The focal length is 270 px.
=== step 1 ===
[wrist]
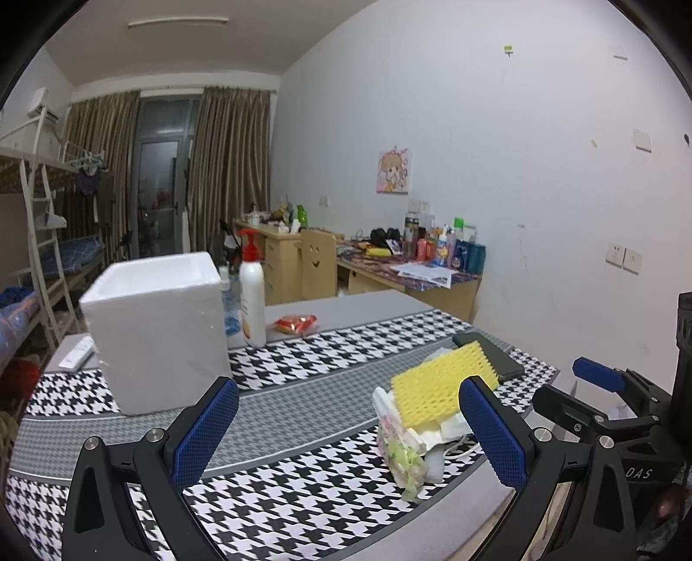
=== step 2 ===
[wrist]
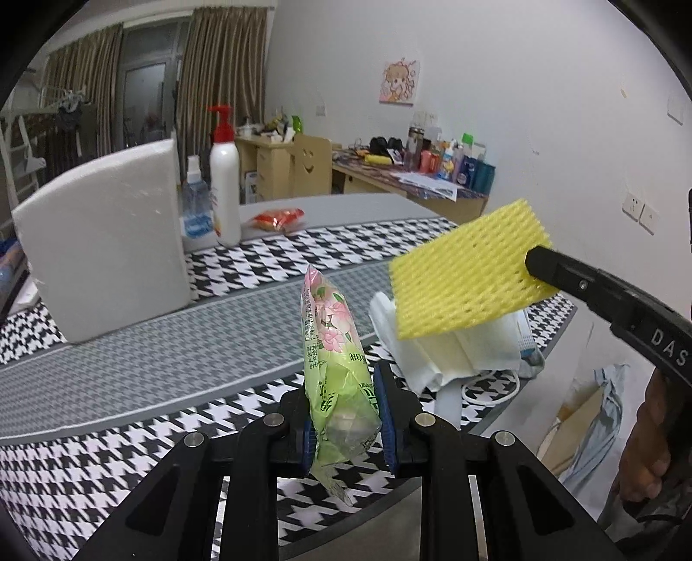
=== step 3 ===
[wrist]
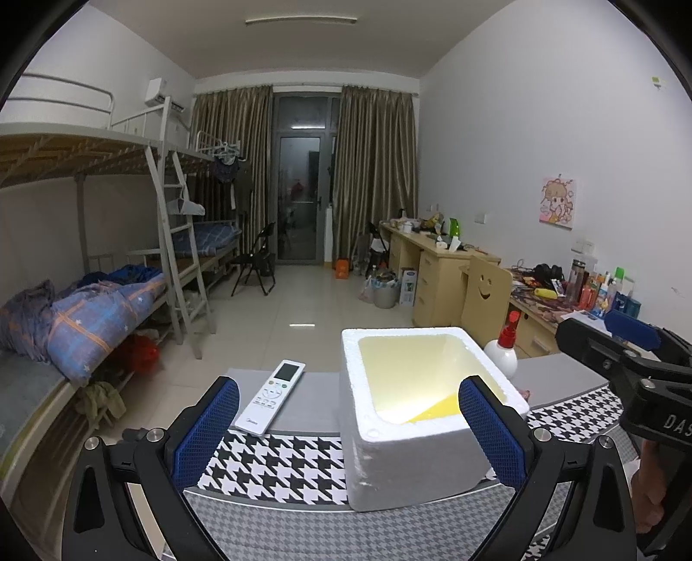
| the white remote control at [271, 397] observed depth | 0.402m |
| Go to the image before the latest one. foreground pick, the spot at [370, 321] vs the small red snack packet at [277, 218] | the spot at [370, 321] |
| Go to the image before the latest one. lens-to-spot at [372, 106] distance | 1.420m |
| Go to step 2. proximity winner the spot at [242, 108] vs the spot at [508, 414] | the spot at [508, 414] |
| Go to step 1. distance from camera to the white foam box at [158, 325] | 0.230m |
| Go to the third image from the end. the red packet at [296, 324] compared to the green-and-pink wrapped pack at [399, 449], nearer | the green-and-pink wrapped pack |
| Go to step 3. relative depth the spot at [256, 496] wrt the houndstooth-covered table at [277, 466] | -0.051m |
